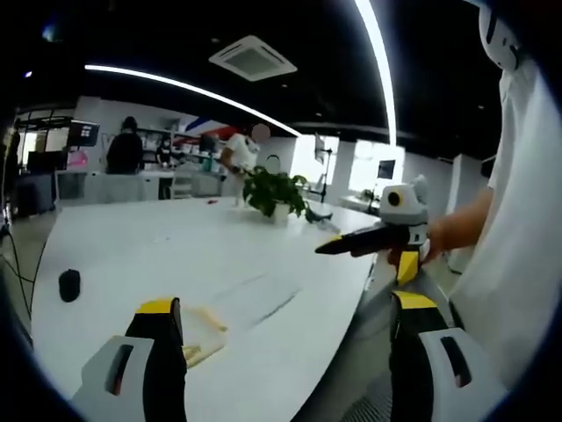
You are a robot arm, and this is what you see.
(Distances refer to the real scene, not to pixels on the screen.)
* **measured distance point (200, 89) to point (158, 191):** 2.41 m
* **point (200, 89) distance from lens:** 3.09 m
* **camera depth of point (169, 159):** 3.62 m
